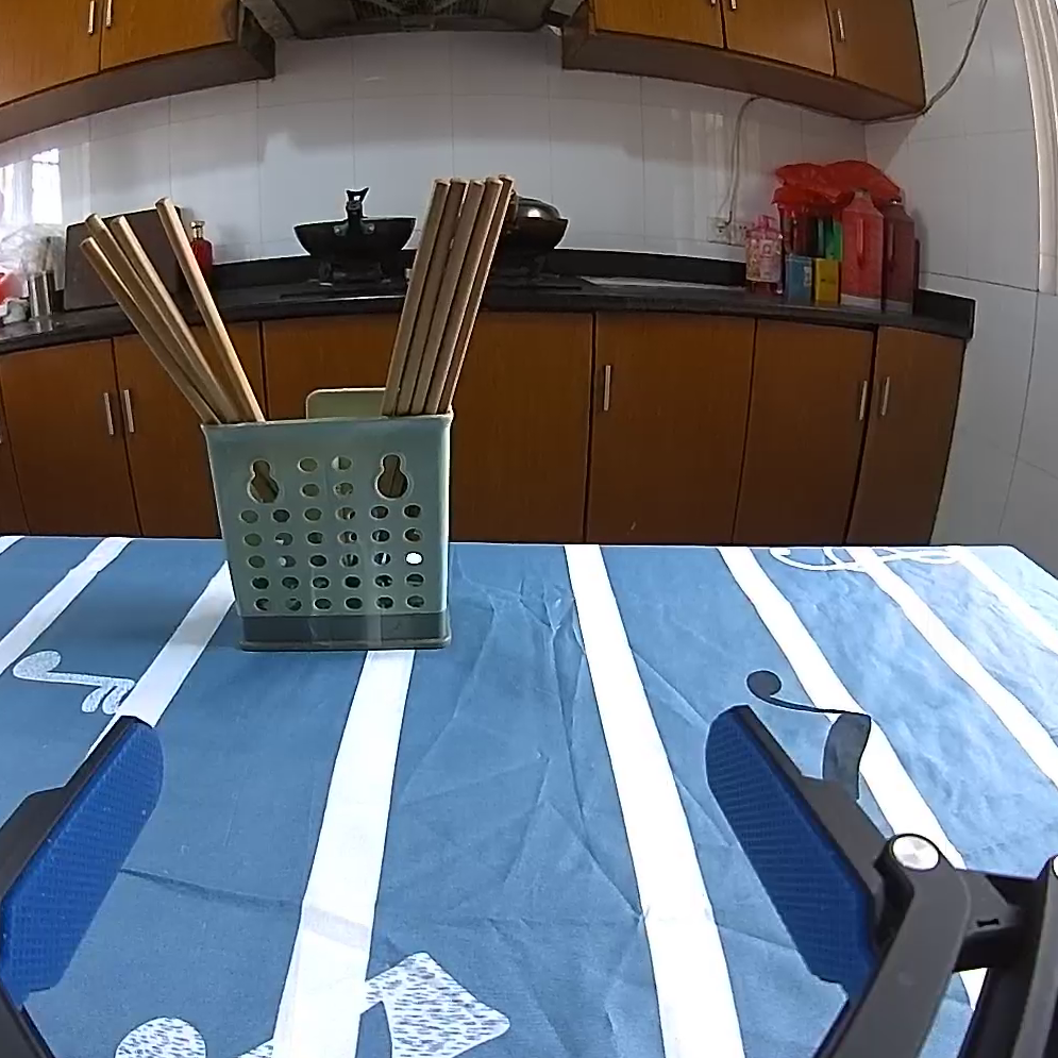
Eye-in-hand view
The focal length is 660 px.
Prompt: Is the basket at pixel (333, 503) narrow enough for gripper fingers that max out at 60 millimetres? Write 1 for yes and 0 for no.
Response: 0

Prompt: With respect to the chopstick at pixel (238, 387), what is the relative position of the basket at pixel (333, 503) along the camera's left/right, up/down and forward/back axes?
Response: right by 44 millimetres, down by 58 millimetres and forward by 35 millimetres

